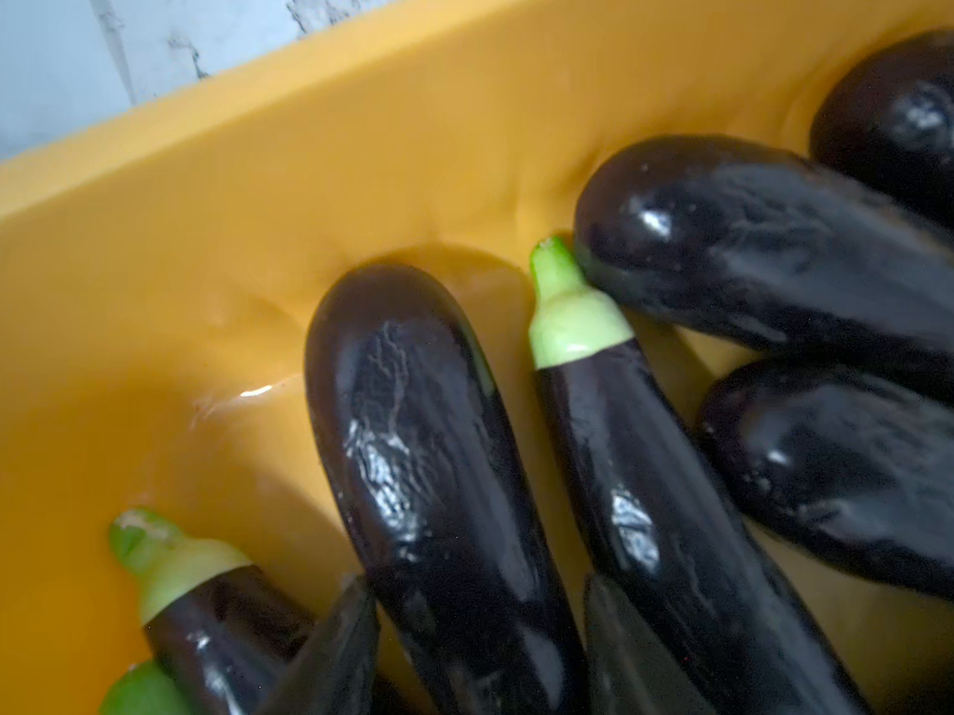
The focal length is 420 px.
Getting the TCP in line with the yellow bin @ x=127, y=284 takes 7 centimetres left and 7 centimetres up.
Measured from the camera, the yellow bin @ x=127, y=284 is 8 centimetres away.
